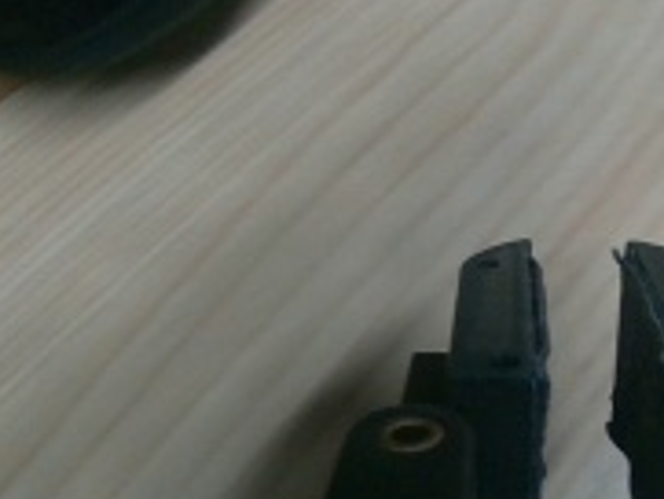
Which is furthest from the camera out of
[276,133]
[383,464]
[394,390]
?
[276,133]

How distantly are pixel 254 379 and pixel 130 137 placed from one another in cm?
5.4

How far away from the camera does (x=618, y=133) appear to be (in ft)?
0.479

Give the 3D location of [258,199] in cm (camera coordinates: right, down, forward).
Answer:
(-1.2, -0.9, 15.0)

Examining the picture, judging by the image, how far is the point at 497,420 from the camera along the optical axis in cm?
7.5

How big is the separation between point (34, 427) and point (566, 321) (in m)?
0.089

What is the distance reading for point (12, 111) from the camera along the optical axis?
165mm

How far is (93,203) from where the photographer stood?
6.08 inches

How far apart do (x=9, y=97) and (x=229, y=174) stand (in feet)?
0.150

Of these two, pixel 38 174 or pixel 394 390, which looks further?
pixel 38 174

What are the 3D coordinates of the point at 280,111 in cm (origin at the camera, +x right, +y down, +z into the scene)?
(-0.9, -2.6, 15.8)

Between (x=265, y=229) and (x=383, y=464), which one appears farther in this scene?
(x=265, y=229)

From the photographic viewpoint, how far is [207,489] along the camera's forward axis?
130mm

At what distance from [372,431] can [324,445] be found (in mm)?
59

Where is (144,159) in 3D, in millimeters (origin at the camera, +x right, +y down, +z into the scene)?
(-33, -16, 157)

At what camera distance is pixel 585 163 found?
0.474 ft

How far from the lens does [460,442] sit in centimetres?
7.0

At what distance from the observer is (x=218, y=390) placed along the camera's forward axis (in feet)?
0.449

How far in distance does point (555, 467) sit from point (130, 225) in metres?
0.086

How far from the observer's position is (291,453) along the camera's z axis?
13.1cm

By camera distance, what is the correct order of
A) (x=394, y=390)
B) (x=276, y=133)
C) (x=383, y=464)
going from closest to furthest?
(x=383, y=464)
(x=394, y=390)
(x=276, y=133)

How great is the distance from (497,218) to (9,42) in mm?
85
